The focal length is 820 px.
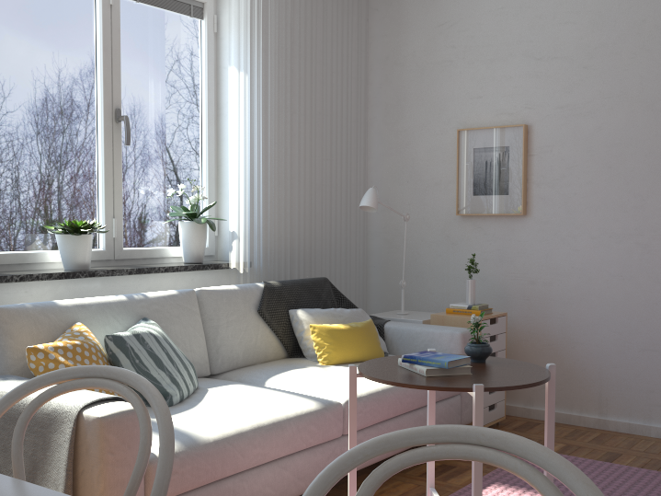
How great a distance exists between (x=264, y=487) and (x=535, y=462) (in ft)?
7.12

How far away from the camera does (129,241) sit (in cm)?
415

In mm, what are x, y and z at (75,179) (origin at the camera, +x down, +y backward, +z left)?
(-326, -3878, 1220)

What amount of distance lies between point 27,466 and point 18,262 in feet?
4.40

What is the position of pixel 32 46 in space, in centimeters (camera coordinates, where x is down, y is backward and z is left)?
(-91, -368, 135)

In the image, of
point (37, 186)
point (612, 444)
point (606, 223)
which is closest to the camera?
point (37, 186)

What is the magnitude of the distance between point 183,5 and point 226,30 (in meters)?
0.28

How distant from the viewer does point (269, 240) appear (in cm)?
455

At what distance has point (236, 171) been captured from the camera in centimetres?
433

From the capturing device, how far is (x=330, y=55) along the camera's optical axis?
495cm

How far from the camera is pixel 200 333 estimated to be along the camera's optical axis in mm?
3677

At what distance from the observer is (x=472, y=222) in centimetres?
503

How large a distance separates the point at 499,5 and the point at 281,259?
78.0 inches

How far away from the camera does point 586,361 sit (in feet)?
15.2

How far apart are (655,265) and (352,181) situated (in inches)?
73.1

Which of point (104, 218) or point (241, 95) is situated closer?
point (104, 218)

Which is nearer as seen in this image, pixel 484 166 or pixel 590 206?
pixel 590 206

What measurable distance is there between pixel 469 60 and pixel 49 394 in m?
4.18

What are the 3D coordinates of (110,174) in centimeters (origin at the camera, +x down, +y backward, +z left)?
(-36, -400, 108)

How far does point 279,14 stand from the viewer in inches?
179

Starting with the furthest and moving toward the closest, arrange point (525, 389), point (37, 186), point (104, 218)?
point (525, 389)
point (104, 218)
point (37, 186)

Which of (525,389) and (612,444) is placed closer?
(612,444)

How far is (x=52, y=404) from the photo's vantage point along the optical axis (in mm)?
2432
